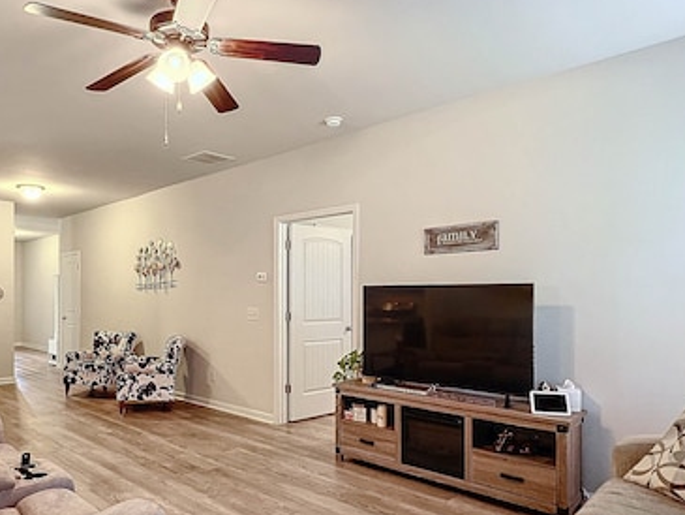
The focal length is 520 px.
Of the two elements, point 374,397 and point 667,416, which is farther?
point 374,397

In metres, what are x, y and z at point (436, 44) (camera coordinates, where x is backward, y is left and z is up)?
(-3.12, -0.49, 1.19)

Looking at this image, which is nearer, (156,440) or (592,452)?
(592,452)

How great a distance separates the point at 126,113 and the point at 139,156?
1.22 m

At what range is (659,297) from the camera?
330 cm

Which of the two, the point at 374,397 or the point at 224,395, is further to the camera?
the point at 224,395

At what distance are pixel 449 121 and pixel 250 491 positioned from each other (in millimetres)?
3005

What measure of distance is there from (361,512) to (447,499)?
2.04 ft

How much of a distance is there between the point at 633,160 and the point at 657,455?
1.77m

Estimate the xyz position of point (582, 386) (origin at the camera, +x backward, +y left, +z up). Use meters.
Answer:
(-3.49, -1.47, -0.82)

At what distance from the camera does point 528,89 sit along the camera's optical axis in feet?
12.4

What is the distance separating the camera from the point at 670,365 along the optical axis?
10.6 ft

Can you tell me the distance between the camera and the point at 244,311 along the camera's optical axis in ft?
18.0

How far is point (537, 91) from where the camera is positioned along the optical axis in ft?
12.3

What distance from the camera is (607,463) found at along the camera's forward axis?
3408 millimetres

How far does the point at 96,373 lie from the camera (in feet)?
20.1

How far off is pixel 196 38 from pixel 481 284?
2380 millimetres

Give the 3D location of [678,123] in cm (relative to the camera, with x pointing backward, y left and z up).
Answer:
(-330, -184, 74)

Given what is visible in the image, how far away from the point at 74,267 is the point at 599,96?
7.74 metres

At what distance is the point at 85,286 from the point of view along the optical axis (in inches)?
309

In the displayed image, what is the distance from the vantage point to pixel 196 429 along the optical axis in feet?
15.7

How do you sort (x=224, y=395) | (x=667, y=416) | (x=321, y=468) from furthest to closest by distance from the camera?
1. (x=224, y=395)
2. (x=321, y=468)
3. (x=667, y=416)

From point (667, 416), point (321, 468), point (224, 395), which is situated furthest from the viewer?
point (224, 395)
